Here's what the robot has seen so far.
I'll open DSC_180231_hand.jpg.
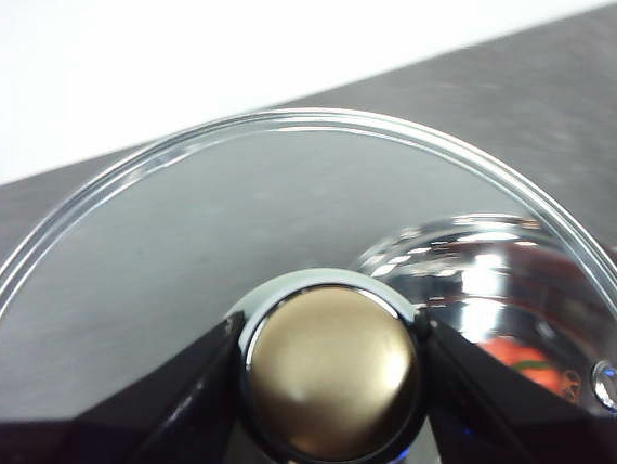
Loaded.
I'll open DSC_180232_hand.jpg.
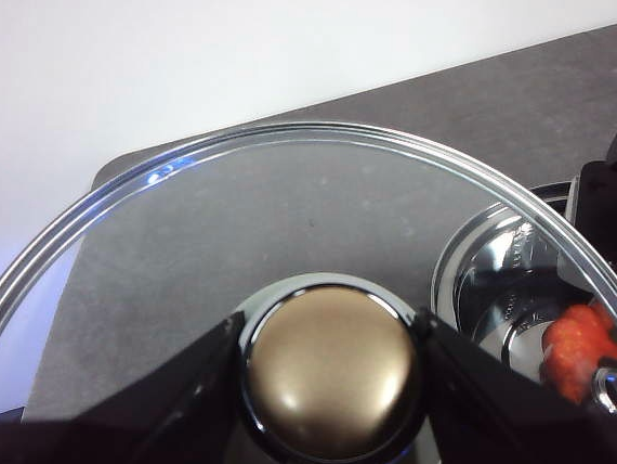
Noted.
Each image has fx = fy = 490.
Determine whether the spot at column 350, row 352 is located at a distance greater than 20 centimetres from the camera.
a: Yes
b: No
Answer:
b
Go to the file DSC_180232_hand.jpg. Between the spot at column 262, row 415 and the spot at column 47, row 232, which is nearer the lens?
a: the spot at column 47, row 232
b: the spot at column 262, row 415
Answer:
b
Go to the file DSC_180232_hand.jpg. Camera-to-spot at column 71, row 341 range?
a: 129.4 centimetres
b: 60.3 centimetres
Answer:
b
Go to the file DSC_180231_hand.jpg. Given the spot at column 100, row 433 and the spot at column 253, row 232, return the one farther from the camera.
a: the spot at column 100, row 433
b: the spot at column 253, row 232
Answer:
b
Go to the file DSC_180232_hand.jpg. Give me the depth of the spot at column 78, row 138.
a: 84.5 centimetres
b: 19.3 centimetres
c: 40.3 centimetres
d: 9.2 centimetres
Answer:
a
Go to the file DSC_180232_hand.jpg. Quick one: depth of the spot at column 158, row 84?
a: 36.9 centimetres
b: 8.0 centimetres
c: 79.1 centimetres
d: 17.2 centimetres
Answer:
c
